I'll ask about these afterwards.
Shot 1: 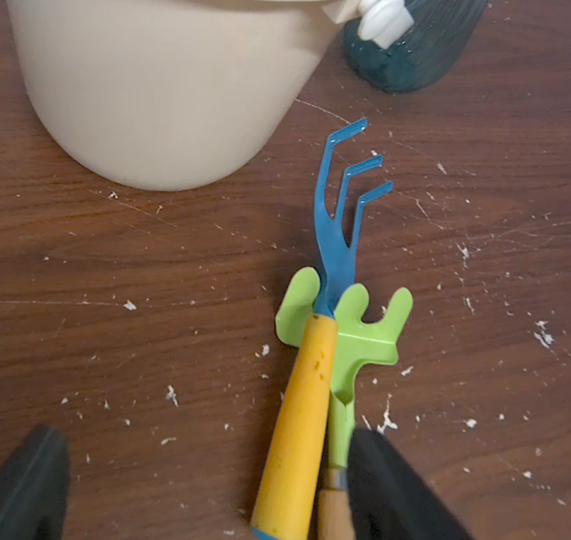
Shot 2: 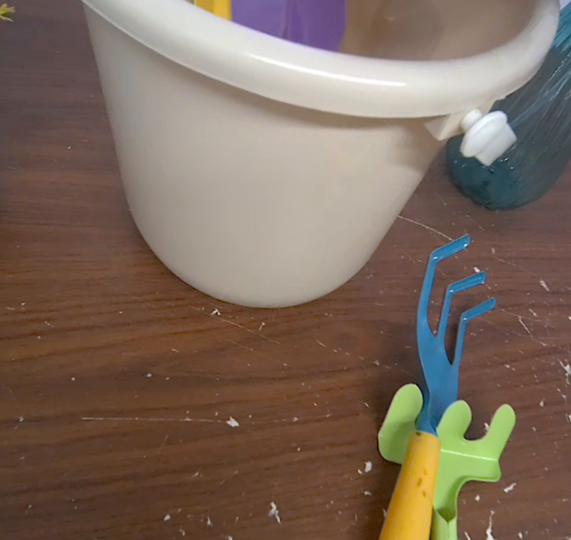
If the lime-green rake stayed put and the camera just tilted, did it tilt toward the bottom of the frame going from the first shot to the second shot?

No.

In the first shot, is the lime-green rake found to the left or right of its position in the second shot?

Left.

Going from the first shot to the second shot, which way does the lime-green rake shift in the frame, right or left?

Right.

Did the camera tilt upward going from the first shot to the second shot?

Yes.

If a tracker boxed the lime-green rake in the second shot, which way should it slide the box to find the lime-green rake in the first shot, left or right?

Left.

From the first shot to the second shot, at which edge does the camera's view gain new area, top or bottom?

Top.

